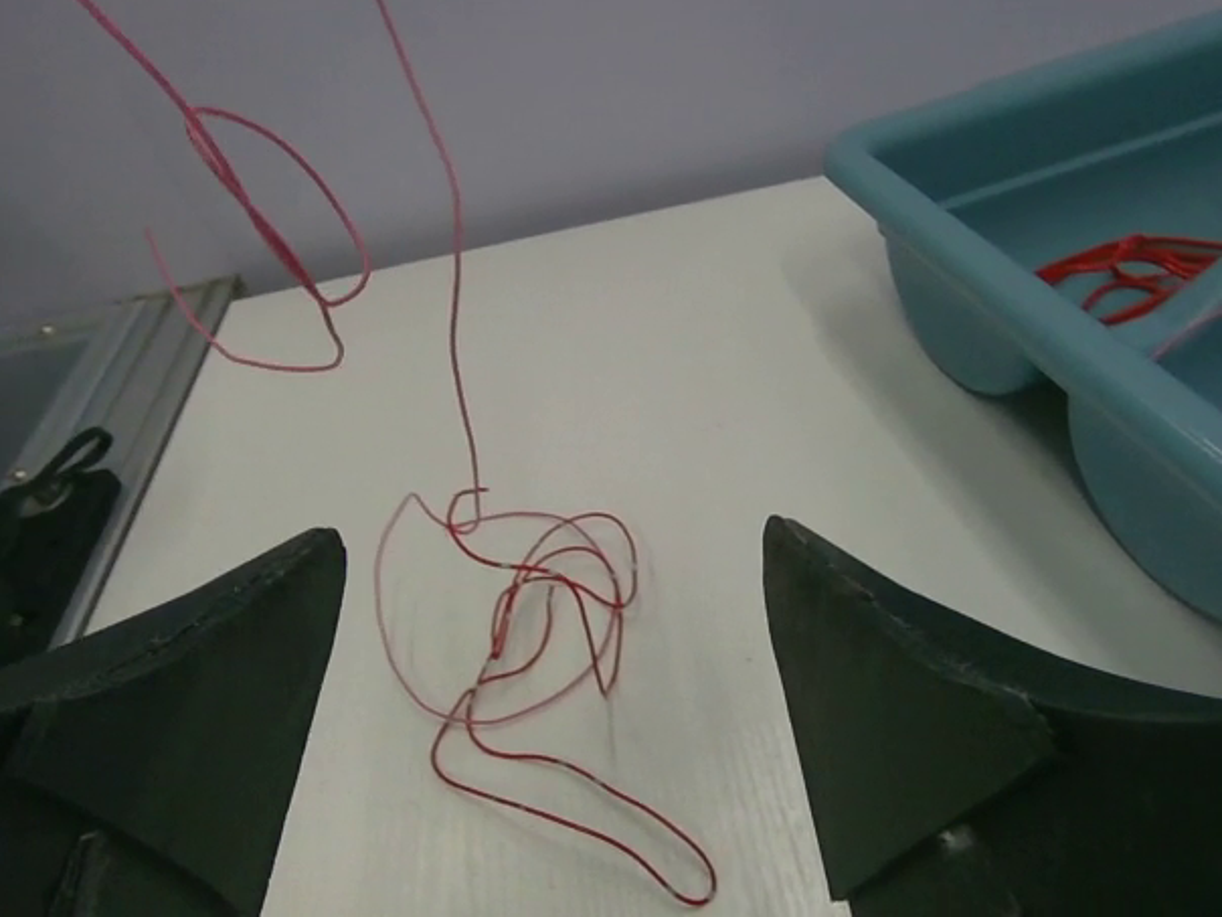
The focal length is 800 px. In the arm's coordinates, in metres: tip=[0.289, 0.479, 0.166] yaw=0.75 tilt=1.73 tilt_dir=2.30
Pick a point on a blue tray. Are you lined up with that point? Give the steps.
Blue tray: at (1057, 158)
Where the gripper would land if lowered vertically: (631, 846)
Gap right in the picture ~ 0.217 m
Gap up in the picture ~ 0.253 m
Picture right, in the arm's axes = (cos(yaw), sin(yaw)) = (cos(0.75), sin(0.75)) = (0.732, 0.682)
Picture up, in the arm's axes = (-sin(yaw), cos(yaw)) = (-0.682, 0.732)
Move = gap right * picture right + gap up * picture up = 0.217 * (0.732, 0.682) + 0.253 * (-0.682, 0.732) = (-0.014, 0.333) m
Goal = tip + move = (0.289, 0.479) + (-0.014, 0.333) = (0.275, 0.812) m
Distance to move = sqrt((-0.014)**2 + 0.333**2) = 0.333 m
Lined up (within 0.02 m)? 0.333 >= 0.02, so no
